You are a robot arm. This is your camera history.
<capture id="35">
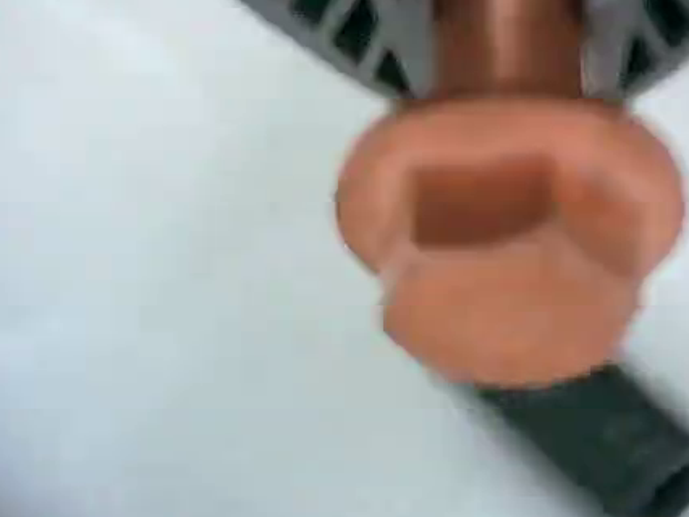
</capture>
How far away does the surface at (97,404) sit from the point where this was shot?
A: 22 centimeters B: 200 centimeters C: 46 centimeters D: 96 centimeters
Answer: A: 22 centimeters
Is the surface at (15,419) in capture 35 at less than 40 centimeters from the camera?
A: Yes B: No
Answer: A: Yes
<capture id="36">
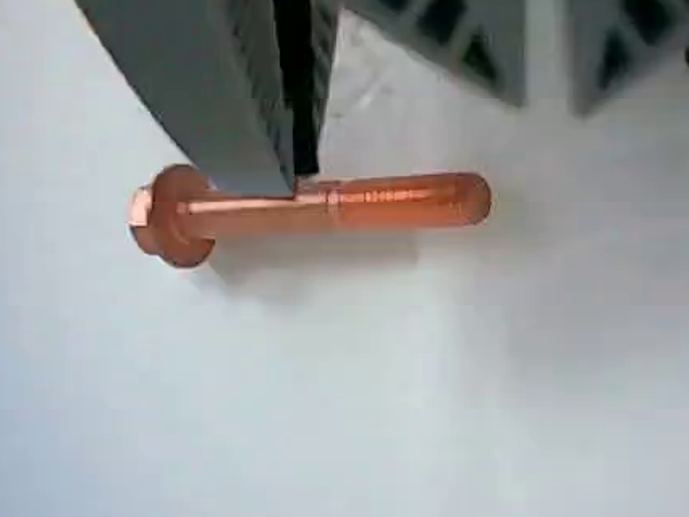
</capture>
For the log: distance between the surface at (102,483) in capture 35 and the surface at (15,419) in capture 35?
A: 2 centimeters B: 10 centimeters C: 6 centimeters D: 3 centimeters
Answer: D: 3 centimeters
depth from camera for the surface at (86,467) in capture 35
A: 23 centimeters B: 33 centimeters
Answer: A: 23 centimeters
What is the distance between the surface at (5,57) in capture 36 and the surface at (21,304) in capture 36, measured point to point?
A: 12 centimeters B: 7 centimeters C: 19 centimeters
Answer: B: 7 centimeters
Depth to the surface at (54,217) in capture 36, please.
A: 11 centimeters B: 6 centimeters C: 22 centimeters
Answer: C: 22 centimeters
